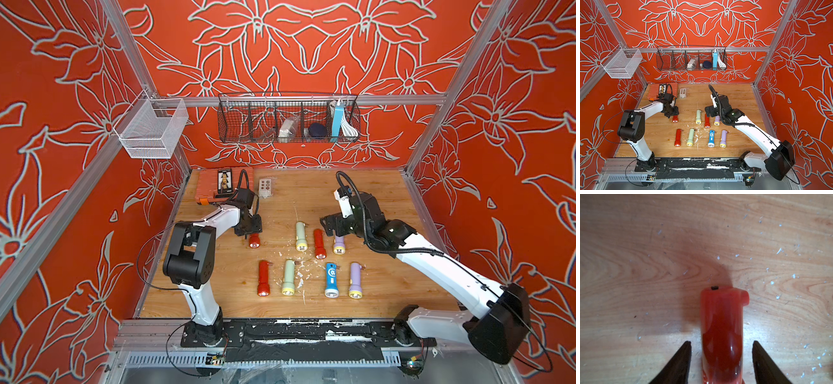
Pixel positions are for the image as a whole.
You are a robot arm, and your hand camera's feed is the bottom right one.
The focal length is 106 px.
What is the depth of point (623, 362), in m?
0.100
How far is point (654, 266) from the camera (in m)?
0.092
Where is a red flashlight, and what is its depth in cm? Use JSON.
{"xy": [721, 325], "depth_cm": 7.5}
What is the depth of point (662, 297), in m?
0.097
